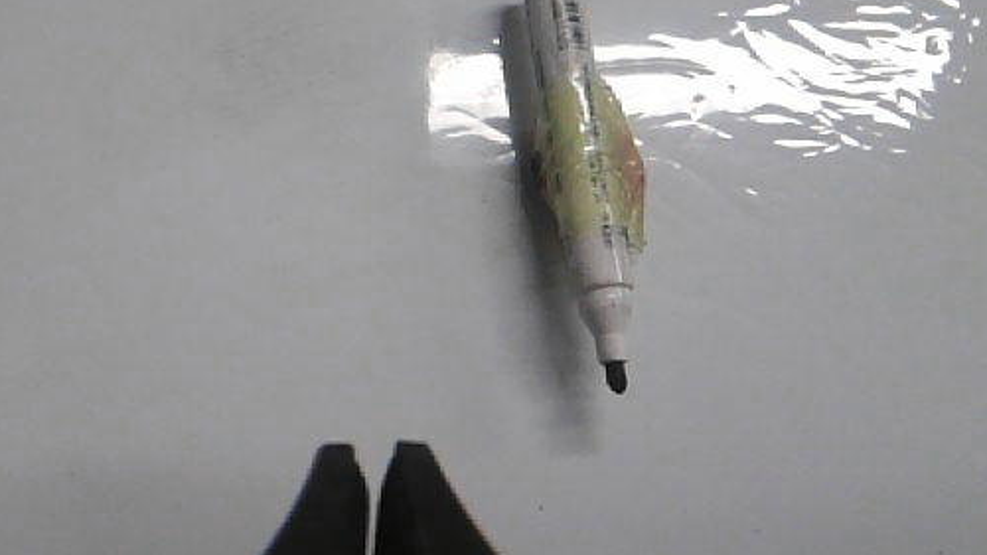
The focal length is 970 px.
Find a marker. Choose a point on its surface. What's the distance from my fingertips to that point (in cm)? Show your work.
Where the fingertips would meet: pixel (369, 514), depth ≈ 11.6 cm
Marker: pixel (583, 139), depth ≈ 24.9 cm
Forward = object depth - fingertip depth = 24.9 - 11.6 = 13.3 cm
Right of the fingertips ≈ 5.4 cm
Down from the fingertips ≈ -5.8 cm
Total distance = sqrt(forward^2 + right^2 + down^2) = sqrt(13.3^2 + 5.4^2 + (-5.8)^2) = 15.5 cm
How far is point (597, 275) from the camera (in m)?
0.24
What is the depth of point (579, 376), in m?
0.26
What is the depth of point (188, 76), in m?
0.28
